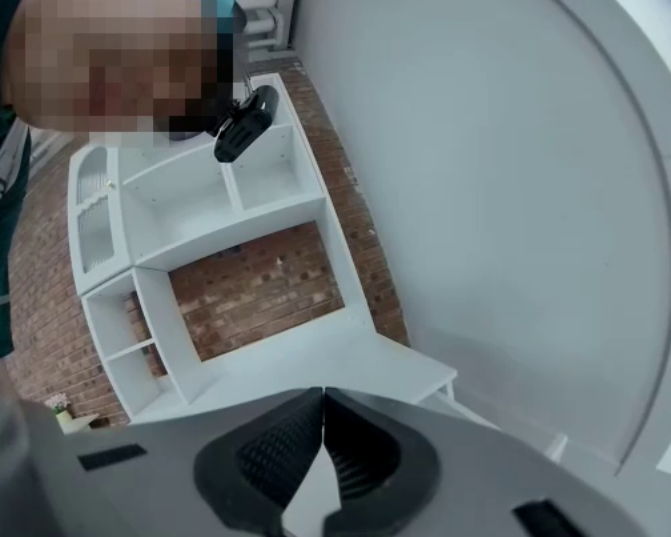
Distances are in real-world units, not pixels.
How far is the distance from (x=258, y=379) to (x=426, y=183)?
0.866 metres

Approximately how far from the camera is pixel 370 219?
104.5 cm

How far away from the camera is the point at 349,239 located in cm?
100.0

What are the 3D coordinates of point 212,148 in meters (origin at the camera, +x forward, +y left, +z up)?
(0.601, 0.429, 0.437)

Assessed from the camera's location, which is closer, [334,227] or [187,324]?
[334,227]

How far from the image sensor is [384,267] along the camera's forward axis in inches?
40.68

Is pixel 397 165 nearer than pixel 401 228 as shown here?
Yes

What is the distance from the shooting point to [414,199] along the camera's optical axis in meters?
0.724

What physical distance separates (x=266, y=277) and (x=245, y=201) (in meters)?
0.349

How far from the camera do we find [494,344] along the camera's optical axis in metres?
0.540

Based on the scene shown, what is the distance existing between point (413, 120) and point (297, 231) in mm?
647

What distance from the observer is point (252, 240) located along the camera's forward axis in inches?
34.62

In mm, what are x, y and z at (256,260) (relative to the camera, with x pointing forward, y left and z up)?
(875, 358, 41)

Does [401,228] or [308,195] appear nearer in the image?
[308,195]

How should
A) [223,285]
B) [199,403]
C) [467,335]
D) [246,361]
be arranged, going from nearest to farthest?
[199,403], [467,335], [246,361], [223,285]

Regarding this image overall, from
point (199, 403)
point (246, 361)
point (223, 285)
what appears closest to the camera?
point (199, 403)

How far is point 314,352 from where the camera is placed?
2.153ft

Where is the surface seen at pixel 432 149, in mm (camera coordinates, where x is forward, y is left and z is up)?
(570, -305, 381)

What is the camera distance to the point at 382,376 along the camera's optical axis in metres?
0.403

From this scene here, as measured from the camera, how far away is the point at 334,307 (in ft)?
3.103

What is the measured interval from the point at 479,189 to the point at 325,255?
673 mm

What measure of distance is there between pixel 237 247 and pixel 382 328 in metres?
0.812

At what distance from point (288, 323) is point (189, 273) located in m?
0.511
